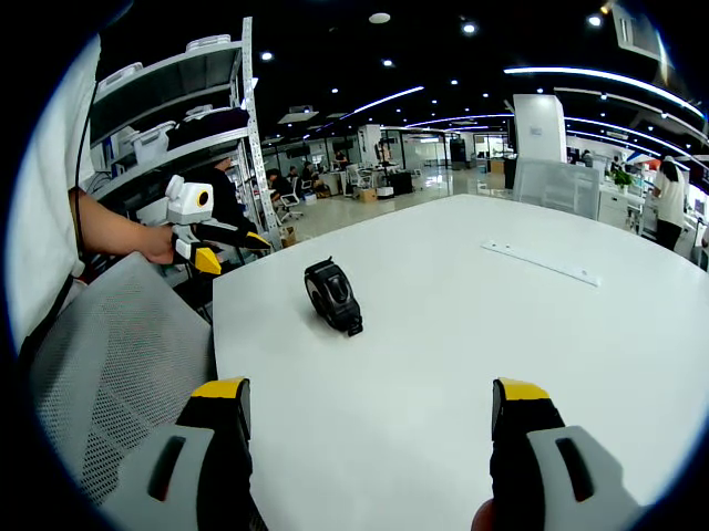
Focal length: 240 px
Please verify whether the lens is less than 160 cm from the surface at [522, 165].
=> Yes.
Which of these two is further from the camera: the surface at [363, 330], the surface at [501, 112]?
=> The surface at [501, 112].
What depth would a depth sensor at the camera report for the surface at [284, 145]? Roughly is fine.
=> Around 522 cm.
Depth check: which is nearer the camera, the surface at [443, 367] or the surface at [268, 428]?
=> The surface at [268, 428].
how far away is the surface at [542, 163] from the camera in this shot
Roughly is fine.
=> Around 77 cm.
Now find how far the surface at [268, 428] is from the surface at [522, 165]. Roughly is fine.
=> Around 129 cm.
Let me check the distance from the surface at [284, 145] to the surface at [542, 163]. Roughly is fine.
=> Around 599 cm.
